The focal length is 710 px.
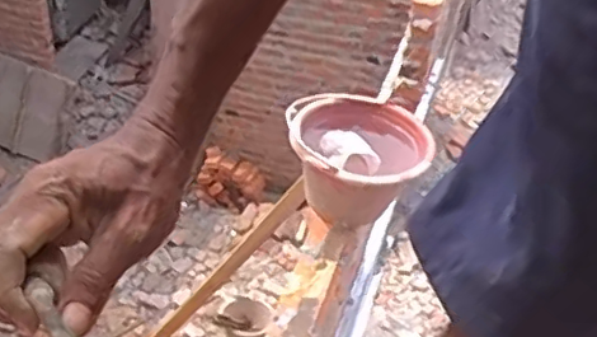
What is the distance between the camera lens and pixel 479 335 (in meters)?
0.51

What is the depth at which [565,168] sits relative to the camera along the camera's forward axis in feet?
1.57

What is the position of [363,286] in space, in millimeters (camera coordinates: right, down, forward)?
(143, 269, 1653)

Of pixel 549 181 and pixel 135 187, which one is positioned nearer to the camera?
pixel 135 187

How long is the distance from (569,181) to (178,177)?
245 millimetres

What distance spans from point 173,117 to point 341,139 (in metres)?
0.94

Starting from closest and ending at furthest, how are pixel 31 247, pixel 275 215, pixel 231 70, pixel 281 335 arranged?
1. pixel 31 247
2. pixel 231 70
3. pixel 281 335
4. pixel 275 215

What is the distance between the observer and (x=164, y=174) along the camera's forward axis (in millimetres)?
376

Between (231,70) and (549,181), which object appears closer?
(231,70)

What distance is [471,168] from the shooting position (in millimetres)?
567

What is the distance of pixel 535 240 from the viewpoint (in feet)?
1.61

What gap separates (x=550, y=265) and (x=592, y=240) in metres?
0.03

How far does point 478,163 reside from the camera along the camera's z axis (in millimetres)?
563

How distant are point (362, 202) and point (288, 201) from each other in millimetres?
875

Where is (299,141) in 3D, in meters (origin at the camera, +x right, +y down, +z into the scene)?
(-0.003, -0.045, 1.302)

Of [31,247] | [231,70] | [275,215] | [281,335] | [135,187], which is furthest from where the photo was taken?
[275,215]

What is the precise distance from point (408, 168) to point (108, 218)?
0.97m

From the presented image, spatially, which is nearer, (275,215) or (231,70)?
(231,70)

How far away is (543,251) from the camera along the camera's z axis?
48.8cm

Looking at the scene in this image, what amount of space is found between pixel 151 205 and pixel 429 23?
183.0 centimetres

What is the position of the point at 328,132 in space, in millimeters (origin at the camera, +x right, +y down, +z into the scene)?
(48, -62, 1353)

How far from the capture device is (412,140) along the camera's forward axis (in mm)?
1352

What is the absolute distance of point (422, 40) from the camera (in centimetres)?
213.8
